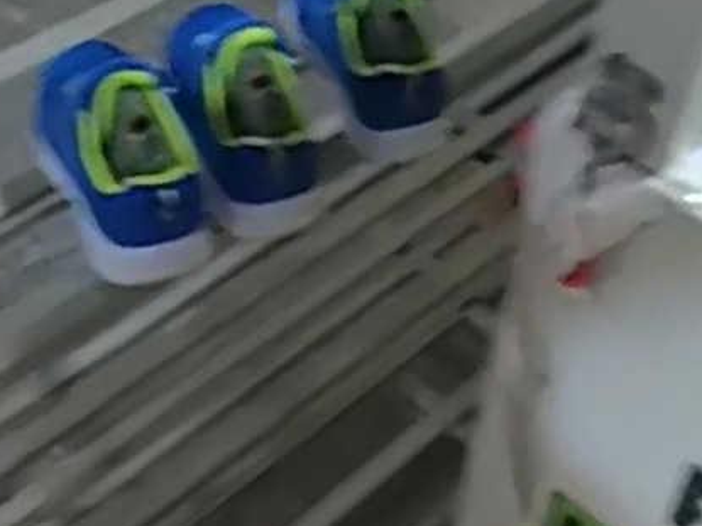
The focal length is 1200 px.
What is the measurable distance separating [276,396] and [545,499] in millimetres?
757

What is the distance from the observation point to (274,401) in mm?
1339

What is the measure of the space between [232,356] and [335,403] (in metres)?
0.248

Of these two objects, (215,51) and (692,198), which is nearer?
(692,198)

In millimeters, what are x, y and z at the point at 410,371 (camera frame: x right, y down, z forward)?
(68, 123, 1391)

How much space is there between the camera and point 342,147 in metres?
0.687

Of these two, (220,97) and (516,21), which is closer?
(220,97)

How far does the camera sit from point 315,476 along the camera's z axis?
1408 millimetres

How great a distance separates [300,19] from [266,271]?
1.348 feet

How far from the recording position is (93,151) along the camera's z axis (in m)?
0.623

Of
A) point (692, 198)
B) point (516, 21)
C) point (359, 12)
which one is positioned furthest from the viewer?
point (516, 21)

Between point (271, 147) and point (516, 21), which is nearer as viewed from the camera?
point (271, 147)

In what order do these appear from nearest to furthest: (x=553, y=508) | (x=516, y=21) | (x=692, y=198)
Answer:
(x=692, y=198)
(x=553, y=508)
(x=516, y=21)

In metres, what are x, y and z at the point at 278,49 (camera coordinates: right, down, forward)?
(-0.040, -0.116, 0.648)

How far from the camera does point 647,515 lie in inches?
20.61

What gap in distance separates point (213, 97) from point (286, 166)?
0.056m

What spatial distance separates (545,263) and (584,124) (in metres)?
0.060

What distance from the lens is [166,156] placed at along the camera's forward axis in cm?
60.2

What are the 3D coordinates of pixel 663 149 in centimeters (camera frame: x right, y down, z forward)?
(11.0, -4.0, 41.7)

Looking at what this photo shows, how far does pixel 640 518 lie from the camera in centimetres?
52.9

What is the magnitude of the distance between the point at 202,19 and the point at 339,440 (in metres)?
0.786

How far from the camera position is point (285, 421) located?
1365 mm

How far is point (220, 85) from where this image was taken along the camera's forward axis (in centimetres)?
63.2
